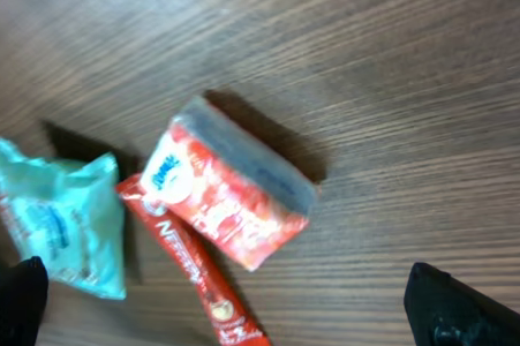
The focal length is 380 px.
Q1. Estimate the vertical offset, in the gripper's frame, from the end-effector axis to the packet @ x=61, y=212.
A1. 56 mm down.

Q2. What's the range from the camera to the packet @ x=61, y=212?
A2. 217 mm.

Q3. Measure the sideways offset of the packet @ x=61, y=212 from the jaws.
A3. 96 mm left.

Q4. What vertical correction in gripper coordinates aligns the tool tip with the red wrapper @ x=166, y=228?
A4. 66 mm down.

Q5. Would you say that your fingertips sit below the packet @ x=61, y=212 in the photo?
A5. Yes.

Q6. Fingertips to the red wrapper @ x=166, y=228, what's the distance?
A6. 129 mm.

